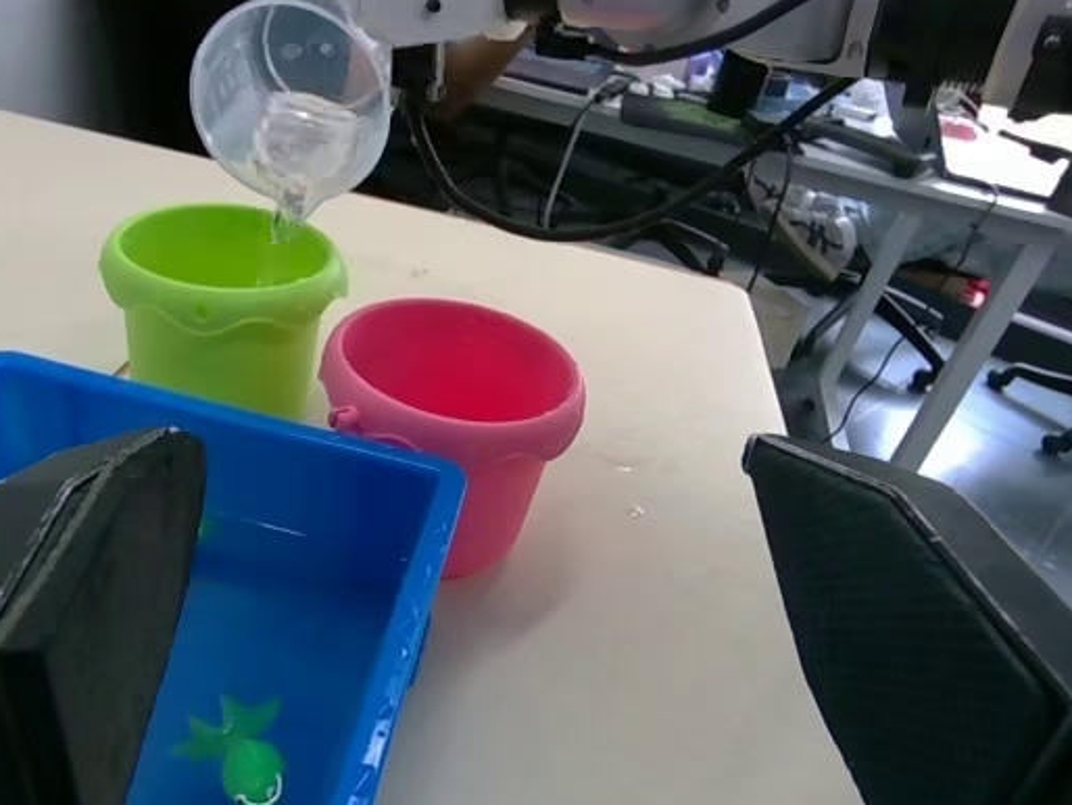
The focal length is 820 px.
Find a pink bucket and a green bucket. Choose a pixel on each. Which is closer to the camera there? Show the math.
Pink bucket: pixel (453, 380), depth ≈ 39.0 cm
Green bucket: pixel (222, 305), depth ≈ 33.9 cm
Compare the depths: 33.9 < 39.0
Closer: green bucket
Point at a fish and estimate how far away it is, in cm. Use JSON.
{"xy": [251, 760], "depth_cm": 24.0}
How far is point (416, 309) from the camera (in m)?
0.368
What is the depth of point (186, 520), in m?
0.091
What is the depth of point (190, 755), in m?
0.251
